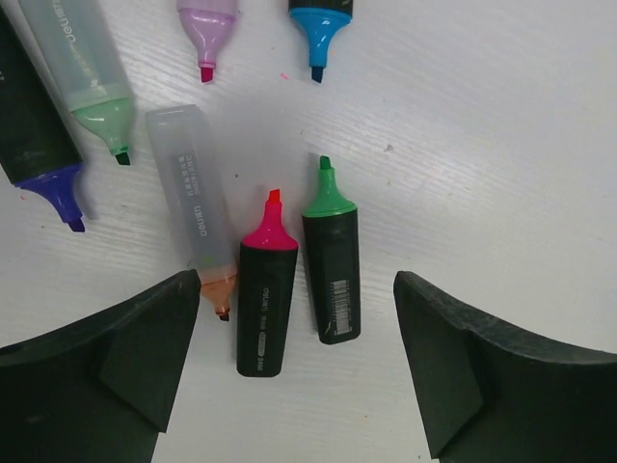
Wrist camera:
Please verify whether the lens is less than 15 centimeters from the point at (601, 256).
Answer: nope
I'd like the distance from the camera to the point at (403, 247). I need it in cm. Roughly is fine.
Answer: 21 centimeters
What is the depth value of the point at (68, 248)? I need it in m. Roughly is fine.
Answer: 0.17 meters
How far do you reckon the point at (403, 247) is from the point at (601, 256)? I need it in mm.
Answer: 141 millimeters
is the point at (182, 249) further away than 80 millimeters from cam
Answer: yep
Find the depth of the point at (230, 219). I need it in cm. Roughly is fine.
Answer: 18 centimeters
